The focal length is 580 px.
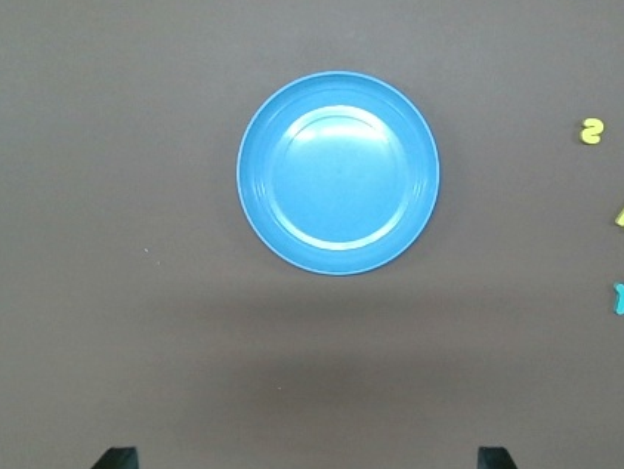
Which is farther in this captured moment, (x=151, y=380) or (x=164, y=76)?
(x=151, y=380)

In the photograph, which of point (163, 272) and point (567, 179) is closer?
point (567, 179)

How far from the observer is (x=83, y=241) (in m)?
0.611

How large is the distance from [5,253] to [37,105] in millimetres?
159

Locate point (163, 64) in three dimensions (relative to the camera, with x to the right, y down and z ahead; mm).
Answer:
(-147, -169, 581)

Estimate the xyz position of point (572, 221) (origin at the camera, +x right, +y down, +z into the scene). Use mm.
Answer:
(267, -14, 570)

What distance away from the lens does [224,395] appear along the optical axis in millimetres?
620

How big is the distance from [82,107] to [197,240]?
0.176 metres

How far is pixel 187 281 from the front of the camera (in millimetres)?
608

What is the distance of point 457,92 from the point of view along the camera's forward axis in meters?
0.563

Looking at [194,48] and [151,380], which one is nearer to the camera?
[194,48]

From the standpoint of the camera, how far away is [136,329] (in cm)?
61.8

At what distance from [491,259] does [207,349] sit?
313 millimetres

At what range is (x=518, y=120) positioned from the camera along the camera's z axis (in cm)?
56.2

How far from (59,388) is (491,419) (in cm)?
46.8

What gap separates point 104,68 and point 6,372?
34.2 centimetres

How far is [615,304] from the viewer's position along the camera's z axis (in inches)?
22.70

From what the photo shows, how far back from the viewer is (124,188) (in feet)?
1.969

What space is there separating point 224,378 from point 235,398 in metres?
0.026

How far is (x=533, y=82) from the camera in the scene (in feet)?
1.824

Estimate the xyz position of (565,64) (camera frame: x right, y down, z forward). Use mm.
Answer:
(250, -168, 552)
